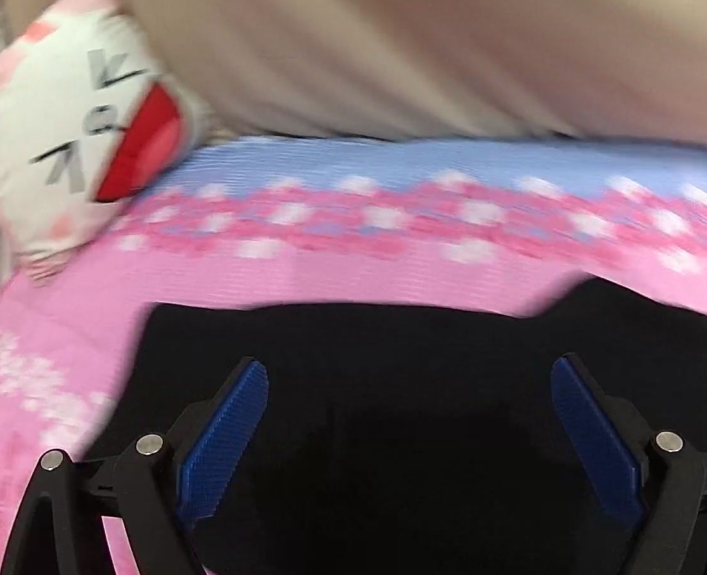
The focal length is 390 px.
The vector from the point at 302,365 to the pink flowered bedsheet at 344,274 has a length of 4.1in.
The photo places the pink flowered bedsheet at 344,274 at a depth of 12.7in.
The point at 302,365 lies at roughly 9.5in from the camera.
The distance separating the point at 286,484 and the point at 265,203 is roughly 12.1in.
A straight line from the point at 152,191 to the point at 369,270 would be 15.2in long.
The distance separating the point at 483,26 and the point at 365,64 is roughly 5.4in.
